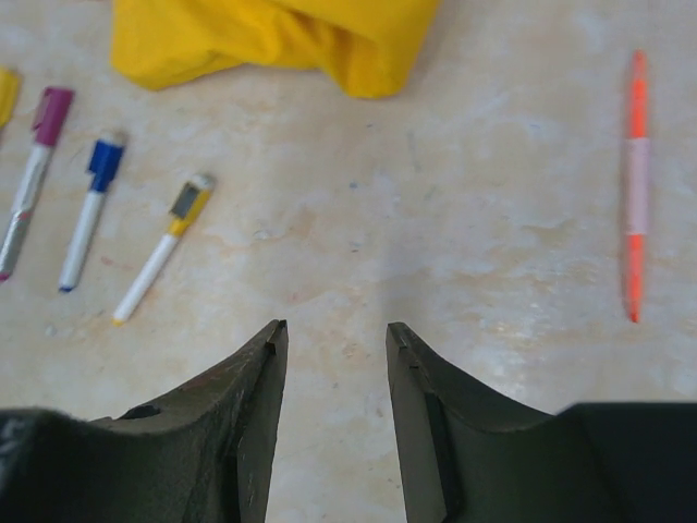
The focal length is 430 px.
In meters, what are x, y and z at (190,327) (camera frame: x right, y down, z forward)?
(-0.102, 0.040, 0.273)

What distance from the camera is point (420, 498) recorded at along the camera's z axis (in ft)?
0.279

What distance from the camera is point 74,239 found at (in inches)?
10.93

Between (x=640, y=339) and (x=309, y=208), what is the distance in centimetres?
19.4

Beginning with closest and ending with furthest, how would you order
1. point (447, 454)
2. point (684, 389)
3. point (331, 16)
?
point (447, 454), point (331, 16), point (684, 389)

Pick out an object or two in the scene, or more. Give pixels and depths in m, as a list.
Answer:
- orange pen (635, 185): 0.217 m
- folded yellow T-shirt (283, 38): 0.220 m

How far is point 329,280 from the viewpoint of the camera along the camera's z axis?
254 millimetres

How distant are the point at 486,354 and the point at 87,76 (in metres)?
0.309

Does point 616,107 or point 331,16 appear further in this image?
point 616,107

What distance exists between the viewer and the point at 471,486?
0.058m

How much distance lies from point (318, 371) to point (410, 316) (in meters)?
0.065

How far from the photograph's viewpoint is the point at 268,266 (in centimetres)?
26.1

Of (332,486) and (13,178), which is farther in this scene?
(13,178)

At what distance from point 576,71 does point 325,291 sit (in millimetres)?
182

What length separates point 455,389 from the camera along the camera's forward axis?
0.083 meters

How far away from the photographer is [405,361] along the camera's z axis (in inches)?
4.03

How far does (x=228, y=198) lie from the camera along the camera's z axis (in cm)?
26.5

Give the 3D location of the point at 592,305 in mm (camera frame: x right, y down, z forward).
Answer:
(131, 22, 226)
